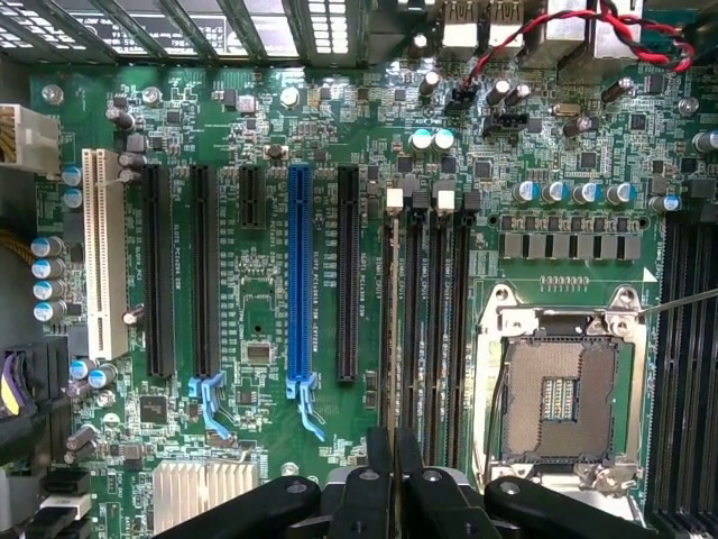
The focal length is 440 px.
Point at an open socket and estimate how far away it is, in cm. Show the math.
Position in the image: (558, 398)
Edge pixels: (468, 382), (643, 392)
Span in pixels = sqrt((643 - 468)^2 + (392 - 382)^2) = 175 px
Physical span ≈ 8.1 cm
Distance from the camera = focal length * physical span / span in pixels = 440 * 8.1 / 175 = 20.4 cm
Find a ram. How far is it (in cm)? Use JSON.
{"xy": [392, 338], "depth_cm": 19.4}
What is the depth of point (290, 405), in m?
0.199
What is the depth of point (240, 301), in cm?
19.6
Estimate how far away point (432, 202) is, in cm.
19.1
